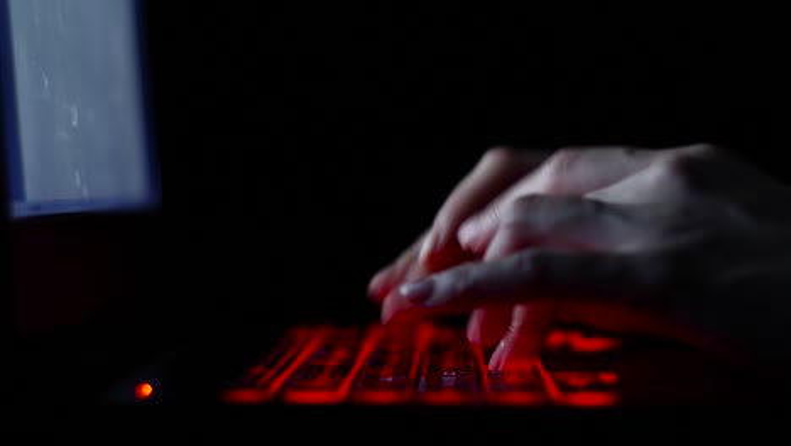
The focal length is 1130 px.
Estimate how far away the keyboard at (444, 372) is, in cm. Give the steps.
Opposite edges: (244, 374), (619, 377)
Real size ~ 11.6 cm
Size in pixels = sqrt((619 - 244)**2 + (377 - 374)**2) = 375 px
Distance = focal length * real size / size in pixels = 1130 * 11.6 / 375 = 35.0 cm
